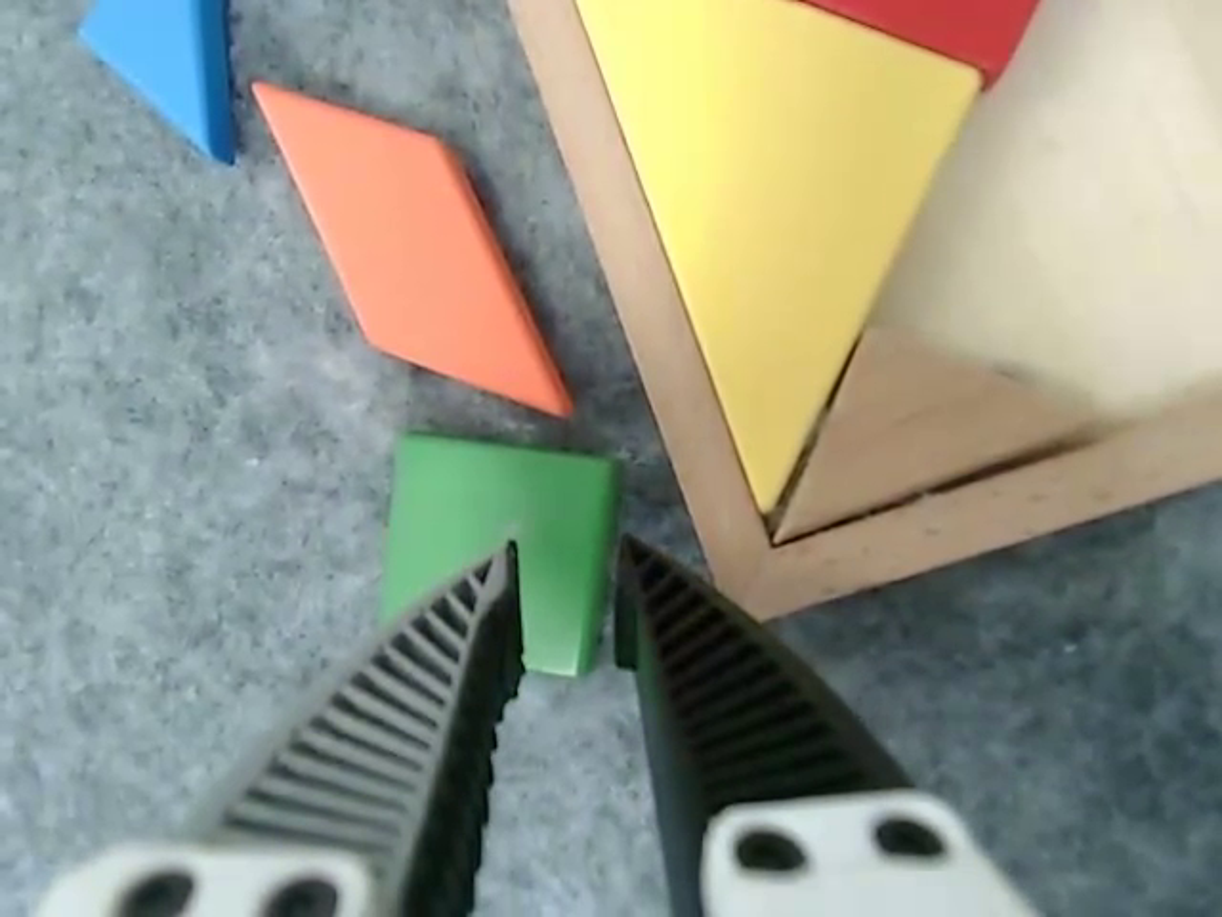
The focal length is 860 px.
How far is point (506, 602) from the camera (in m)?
0.113
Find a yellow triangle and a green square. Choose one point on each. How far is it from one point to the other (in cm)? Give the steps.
Yellow triangle: pixel (787, 128), depth: about 12.7 cm
Green square: pixel (468, 495), depth: about 13.6 cm
Difference in the image plane: about 7.3 cm
Depth difference = 13.6 - 12.7 = 0.9 cm
Distance = sqrt(difference in the image plane^2 + depth difference^2) = sqrt(7.3^2 + 0.9^2) = 7.4 cm
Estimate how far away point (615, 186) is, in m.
0.130
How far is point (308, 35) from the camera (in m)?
0.148
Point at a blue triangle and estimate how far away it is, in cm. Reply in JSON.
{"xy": [167, 46], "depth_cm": 14.4}
